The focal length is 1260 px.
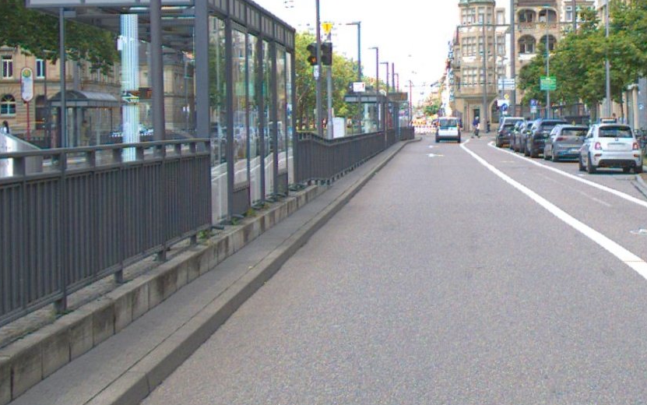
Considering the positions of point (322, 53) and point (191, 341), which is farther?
point (322, 53)

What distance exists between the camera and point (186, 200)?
38.1 ft

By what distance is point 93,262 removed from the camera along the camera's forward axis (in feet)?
27.5

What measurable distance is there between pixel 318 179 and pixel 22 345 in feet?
58.1

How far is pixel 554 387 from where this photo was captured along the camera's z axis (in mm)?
7351

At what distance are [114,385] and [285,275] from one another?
19.3 ft

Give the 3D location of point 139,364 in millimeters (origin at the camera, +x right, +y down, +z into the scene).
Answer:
(-1059, 891, 7561)

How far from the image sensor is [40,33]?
7290 centimetres

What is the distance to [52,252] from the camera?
300 inches

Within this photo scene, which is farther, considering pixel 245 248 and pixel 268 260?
pixel 245 248

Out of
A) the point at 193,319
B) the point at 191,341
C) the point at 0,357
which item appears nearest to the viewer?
the point at 0,357

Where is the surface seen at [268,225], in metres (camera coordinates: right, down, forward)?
(-0.67, 0.27, 16.03)

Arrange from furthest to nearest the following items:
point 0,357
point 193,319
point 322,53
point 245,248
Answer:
point 322,53 → point 245,248 → point 193,319 → point 0,357

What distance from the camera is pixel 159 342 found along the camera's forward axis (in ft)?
27.2

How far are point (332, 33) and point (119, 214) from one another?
22.1 m

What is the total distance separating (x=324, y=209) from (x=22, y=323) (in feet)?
42.7

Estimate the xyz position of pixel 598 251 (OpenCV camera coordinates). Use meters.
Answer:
(3.33, 0.57, 15.10)

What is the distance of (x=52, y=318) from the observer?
7646 mm

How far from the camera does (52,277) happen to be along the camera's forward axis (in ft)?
24.9

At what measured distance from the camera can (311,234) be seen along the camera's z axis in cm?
1657

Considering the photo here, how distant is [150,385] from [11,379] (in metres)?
1.02

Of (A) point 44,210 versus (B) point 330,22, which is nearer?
(A) point 44,210

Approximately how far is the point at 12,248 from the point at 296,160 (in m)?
14.5
